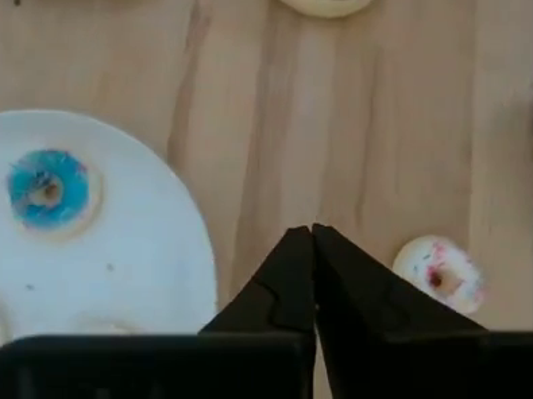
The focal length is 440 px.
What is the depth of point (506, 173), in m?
0.282
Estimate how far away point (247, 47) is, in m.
0.280
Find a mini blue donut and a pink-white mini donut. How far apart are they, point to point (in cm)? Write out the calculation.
Mini blue donut: at (53, 185), depth ≈ 23.9 cm
Pink-white mini donut: at (433, 264), depth ≈ 24.9 cm
Gap across the image ≈ 21.8 cm
Depth gap = 24.9 - 23.9 = 1.0 cm
Straight-line distance = √(gap across the image² + depth gap²) = √(21.8² + 1.0²) = 21.8 cm
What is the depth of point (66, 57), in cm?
26.7
